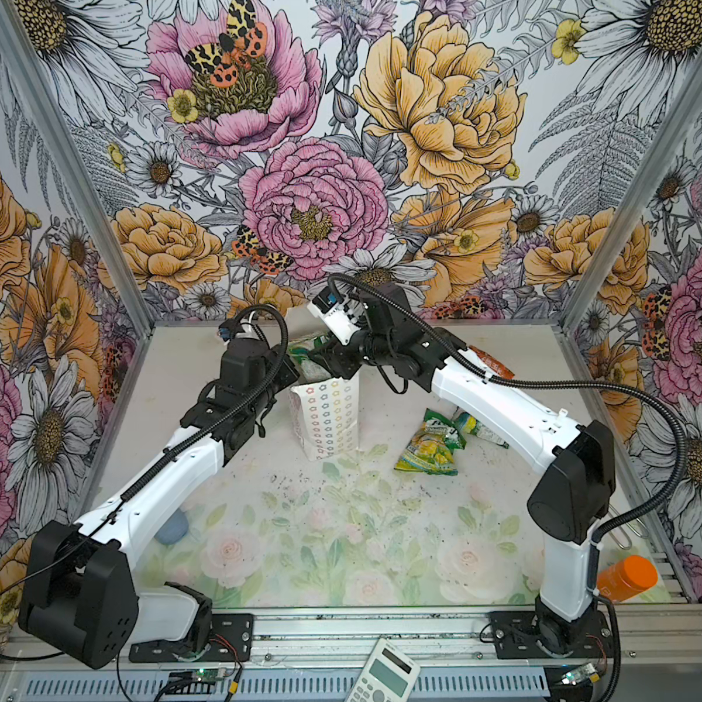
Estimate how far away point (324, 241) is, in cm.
107.9
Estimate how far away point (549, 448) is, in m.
0.496
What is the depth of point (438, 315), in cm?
127.2
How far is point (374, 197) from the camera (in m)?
0.995
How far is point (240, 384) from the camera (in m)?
0.613
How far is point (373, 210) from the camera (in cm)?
102.1
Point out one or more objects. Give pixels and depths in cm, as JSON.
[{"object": "yellow green snack packet", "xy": [434, 448], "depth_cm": 92.7}]
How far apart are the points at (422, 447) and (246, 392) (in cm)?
47.2
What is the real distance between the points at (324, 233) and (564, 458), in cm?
76.7
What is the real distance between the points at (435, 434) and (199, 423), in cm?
54.2
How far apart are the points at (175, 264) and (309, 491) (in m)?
0.661
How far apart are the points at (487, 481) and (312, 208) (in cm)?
71.3
